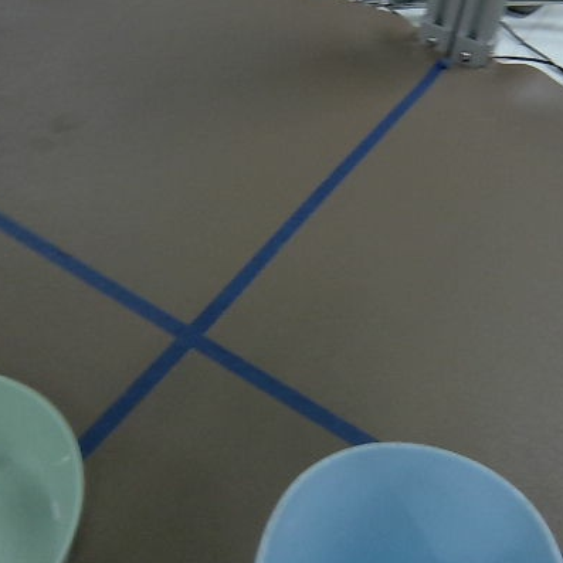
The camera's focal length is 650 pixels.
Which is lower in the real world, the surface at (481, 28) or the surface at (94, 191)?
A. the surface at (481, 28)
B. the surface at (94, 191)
B
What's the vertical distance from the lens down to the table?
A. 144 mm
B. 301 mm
B
